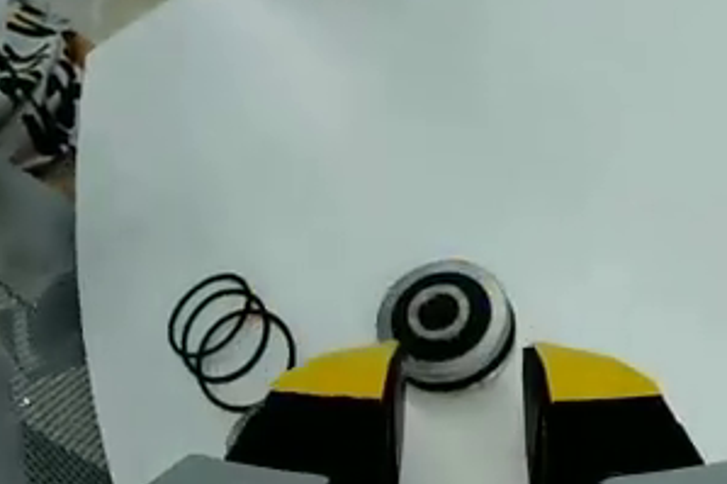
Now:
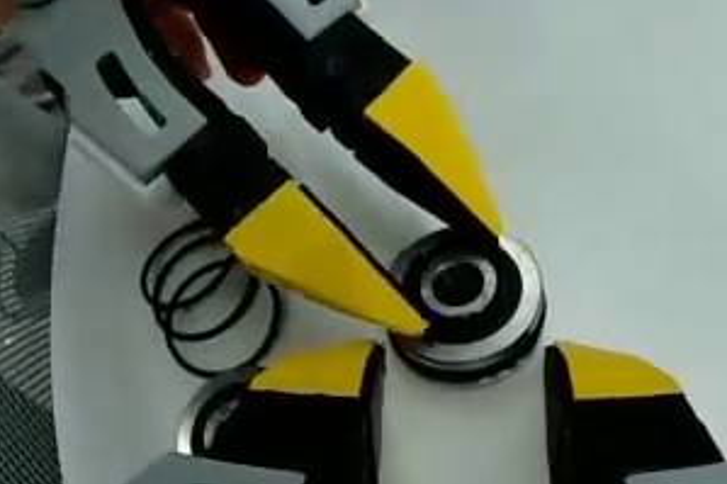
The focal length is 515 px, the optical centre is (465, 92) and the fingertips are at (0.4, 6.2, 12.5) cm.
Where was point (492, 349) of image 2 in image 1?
[471, 362]
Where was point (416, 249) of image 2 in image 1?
[403, 284]
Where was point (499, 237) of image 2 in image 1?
[470, 268]
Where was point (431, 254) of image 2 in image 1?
[415, 287]
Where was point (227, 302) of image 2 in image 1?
[247, 346]
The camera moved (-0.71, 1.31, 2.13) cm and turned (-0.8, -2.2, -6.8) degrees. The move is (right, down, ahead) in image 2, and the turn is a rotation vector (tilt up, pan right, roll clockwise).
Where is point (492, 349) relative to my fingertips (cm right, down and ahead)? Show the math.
Match in image 1: (471, 362)
Lens distortion: too large to triangulate
Estimated depth ≈ 11.0 cm
Right of the camera ≈ 0.6 cm
Down from the camera ≈ 6.0 cm
From the fingertips = (right, down, depth) - fingertips = (0.6, 6.0, 11.0) - (0.4, 6.2, 12.5) = (0.2, -0.2, -1.5) cm
Between the fingers? yes
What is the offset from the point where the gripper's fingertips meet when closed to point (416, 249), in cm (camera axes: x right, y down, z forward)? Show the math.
Match in image 1: (403, 284)
Lens distortion: too large to triangulate
Estimated depth ≈ 13.4 cm
Right of the camera = (x - centre x) · depth / focal length = (416 - 465) · 13.4 / 515 = -1.3 cm
Down from the camera = (y - centre y) · depth / focal length = (249 - 92) · 13.4 / 515 = 4.1 cm
From the fingertips = (right, down, depth) - fingertips = (-1.3, 4.1, 13.4) - (0.4, 6.2, 12.5) = (-1.7, -2.1, 0.9) cm
Between the fingers? no
